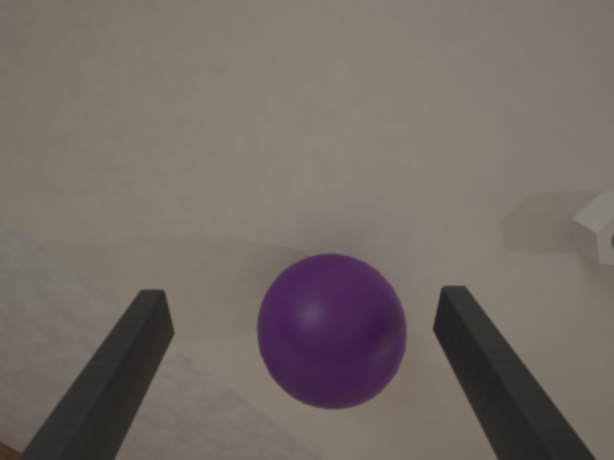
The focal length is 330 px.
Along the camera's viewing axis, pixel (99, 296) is nine hundred seventy-five millimetres out.
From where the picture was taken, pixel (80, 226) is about one hundred forty-five millimetres away.
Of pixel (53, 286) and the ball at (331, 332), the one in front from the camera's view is the ball at (331, 332).
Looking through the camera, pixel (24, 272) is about nine hundred forty-six millimetres away.
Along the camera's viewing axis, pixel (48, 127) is one hundred twenty-seven millimetres out.
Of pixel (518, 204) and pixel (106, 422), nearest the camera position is pixel (106, 422).
